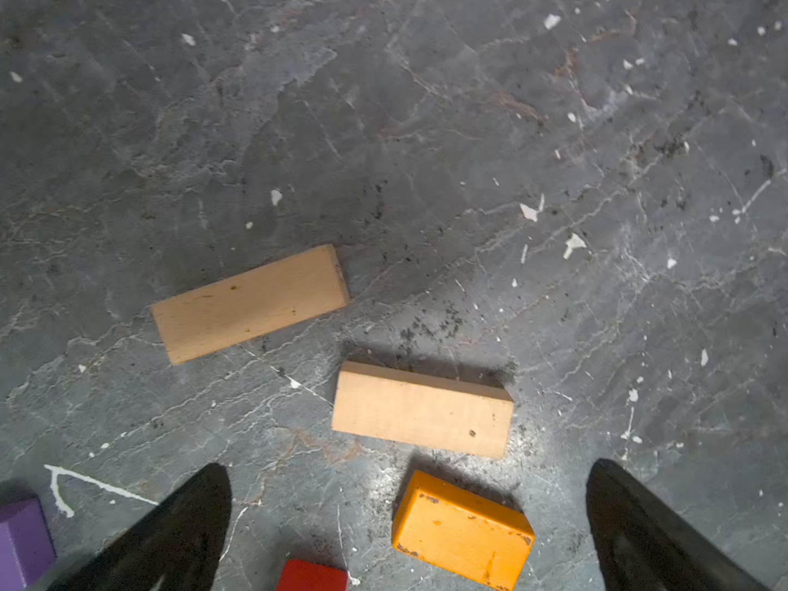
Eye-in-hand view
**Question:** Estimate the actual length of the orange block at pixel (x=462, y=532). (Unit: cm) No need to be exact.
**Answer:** about 6 cm

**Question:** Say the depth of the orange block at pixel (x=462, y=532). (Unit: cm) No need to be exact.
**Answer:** about 16 cm

